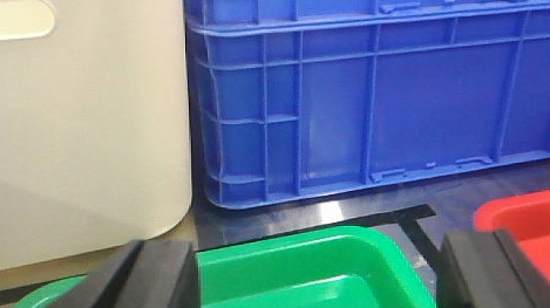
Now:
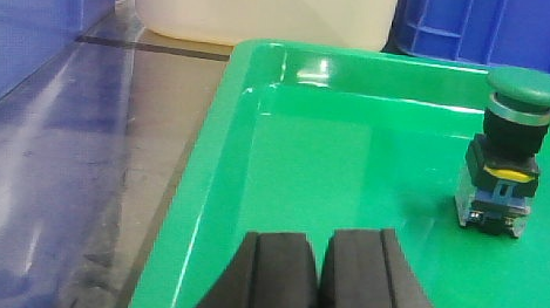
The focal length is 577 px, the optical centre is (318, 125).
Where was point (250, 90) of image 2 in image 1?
out of view
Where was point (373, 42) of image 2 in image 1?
[174, 213]
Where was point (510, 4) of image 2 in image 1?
[306, 136]
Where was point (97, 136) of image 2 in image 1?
out of view
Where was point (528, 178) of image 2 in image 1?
out of view
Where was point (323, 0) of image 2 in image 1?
[102, 202]
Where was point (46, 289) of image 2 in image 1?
out of view
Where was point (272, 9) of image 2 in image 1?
[47, 228]
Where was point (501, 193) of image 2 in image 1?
out of view
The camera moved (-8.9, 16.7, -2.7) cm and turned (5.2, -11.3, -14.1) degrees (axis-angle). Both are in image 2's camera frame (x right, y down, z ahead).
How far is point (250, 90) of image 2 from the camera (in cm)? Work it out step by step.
In image 1: out of view, so can't triangulate
Depth ≈ 36.5 cm
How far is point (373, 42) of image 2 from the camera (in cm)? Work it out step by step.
In image 1: (174, 213)
Lens distortion: small
Without the rotation = (174, 213) rotated by (-5.2, 11.3, 14.1) degrees = (265, 240)
Disparity in y = 240 − 42 = 198 px
Pixels from centre = 240 − 125 = 115 px
Depth = (focal length × move down − pixels from centre × move ahead) ÷ disparity = (577 × 16.7 − 115 × (-2.7)) ÷ 198 = (9635.9 − (-310.5)) ÷ 198 = 9946.4 ÷ 198 = 50.2 cm
